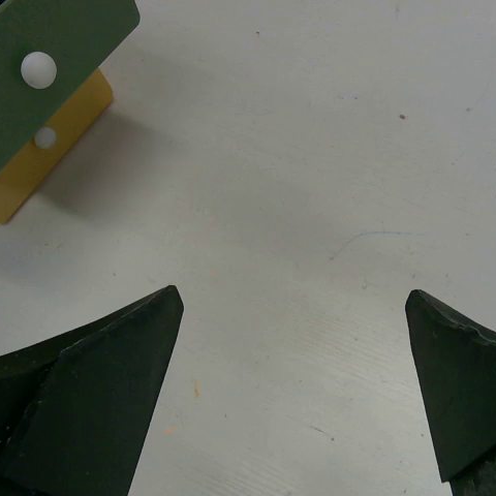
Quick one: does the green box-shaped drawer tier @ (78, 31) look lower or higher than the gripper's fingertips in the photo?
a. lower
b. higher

b

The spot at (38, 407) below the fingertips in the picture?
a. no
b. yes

b

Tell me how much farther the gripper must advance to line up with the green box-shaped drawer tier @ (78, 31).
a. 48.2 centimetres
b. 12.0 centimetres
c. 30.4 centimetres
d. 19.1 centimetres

d

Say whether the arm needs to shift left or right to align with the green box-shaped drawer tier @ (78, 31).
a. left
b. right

a

